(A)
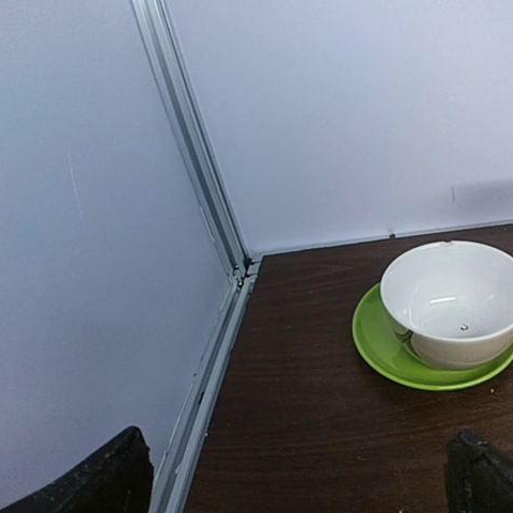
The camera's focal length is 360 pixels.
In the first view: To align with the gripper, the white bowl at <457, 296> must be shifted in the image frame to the left.
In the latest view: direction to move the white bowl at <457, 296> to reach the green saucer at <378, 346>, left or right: left
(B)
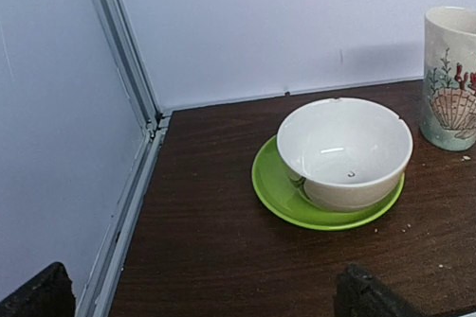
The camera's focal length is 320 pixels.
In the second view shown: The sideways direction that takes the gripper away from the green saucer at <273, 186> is left.
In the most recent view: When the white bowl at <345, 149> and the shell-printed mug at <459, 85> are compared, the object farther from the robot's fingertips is the shell-printed mug.
